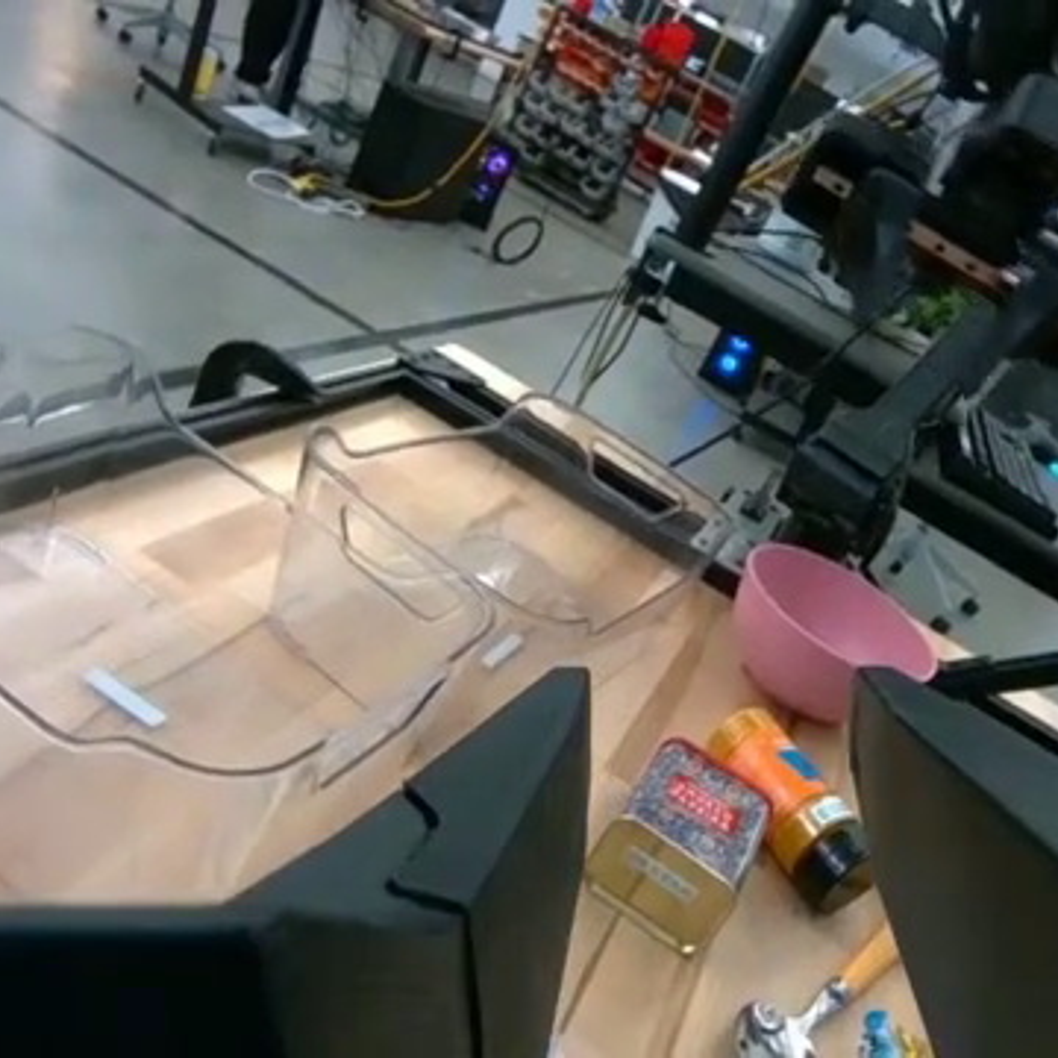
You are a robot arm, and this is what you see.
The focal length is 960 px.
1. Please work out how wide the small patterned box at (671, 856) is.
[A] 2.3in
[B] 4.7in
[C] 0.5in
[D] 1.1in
A
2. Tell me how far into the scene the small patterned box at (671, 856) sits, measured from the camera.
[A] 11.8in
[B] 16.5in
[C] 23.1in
B
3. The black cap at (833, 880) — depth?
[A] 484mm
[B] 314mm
A
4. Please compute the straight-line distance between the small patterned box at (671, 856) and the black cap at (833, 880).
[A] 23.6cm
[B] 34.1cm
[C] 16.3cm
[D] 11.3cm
D
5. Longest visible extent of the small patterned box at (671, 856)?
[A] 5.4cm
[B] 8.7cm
B
